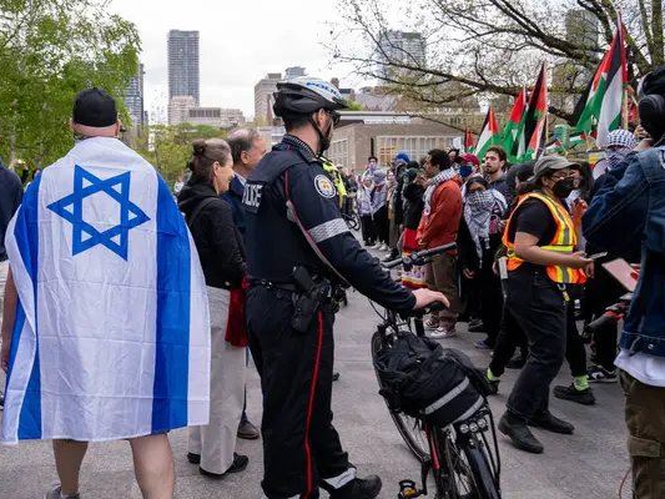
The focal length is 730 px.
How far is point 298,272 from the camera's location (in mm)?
3145

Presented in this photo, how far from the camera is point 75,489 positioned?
341 centimetres

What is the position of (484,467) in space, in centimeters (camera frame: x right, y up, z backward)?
(64, -92, -306)

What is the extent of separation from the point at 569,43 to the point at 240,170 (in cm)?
1285

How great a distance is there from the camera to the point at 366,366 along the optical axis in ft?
23.1

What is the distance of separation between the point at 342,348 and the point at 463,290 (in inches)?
67.8

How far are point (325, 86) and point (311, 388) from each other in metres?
1.38

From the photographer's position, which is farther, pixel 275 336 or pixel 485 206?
pixel 485 206

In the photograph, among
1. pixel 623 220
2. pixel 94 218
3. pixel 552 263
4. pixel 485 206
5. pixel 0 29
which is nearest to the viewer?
pixel 623 220

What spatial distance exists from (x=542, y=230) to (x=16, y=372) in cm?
326

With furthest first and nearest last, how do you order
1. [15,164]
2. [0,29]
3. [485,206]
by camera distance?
1. [0,29]
2. [15,164]
3. [485,206]

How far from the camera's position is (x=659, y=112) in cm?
257

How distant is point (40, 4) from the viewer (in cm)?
2080

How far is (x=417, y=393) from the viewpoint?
3.02 meters

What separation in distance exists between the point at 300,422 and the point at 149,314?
31.6 inches

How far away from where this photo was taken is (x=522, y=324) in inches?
195

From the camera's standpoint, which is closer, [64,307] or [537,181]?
[64,307]

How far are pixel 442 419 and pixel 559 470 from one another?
1.76 metres

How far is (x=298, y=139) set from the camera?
3.34 m

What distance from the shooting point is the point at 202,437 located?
4.29 metres

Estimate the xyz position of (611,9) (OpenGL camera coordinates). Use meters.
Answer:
(5.50, 4.72, -14.30)

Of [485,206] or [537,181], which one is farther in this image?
[485,206]

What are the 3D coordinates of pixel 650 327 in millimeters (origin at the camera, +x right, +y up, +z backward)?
(1108, -272, -2532)
